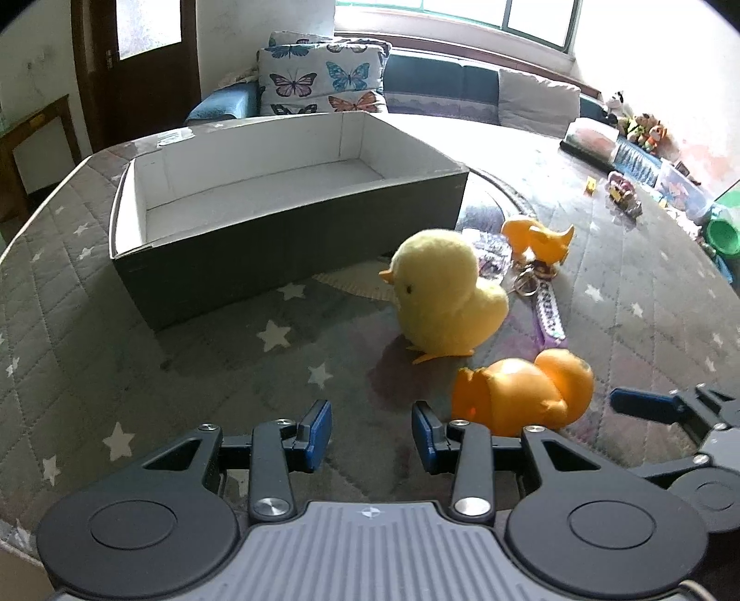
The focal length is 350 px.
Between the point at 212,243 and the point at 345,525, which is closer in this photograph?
the point at 345,525

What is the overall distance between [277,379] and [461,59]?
2208 millimetres

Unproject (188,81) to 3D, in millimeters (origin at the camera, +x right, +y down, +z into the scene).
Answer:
(-1137, -1504, 1485)

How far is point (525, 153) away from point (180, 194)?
0.566m

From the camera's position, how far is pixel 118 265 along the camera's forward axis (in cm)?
16.5

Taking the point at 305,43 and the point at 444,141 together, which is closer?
the point at 444,141

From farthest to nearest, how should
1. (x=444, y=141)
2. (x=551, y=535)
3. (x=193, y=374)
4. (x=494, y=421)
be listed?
(x=444, y=141), (x=193, y=374), (x=494, y=421), (x=551, y=535)

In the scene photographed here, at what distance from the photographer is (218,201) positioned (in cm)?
32.0

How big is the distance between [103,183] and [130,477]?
21.45 inches

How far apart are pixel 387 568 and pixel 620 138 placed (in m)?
2.660

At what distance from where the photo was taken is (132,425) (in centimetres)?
17.2

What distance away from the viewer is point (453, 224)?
30.7 cm

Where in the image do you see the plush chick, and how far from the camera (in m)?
(447, 300), 0.179 m

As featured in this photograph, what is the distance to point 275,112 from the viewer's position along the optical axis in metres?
1.337

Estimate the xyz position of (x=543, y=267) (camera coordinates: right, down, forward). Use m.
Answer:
(0.159, -0.054, 0.291)

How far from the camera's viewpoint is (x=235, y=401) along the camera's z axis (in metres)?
0.194

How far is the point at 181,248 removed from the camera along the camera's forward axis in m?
0.180

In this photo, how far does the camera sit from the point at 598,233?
370 mm

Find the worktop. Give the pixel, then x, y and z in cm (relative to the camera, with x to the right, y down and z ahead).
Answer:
(139, 324), at (-18.0, 0.0, 22.2)

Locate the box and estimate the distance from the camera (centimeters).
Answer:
[286, 240], 22.1 centimeters
